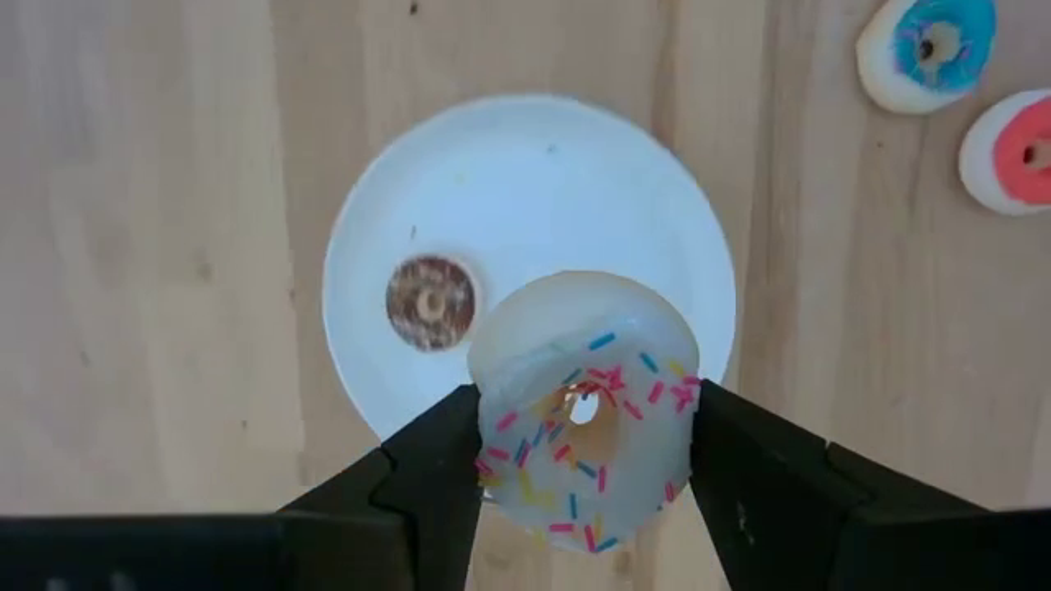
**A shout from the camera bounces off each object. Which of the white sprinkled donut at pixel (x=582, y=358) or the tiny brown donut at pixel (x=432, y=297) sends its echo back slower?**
the tiny brown donut

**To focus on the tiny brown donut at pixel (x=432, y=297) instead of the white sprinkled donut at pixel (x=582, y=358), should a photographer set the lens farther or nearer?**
farther

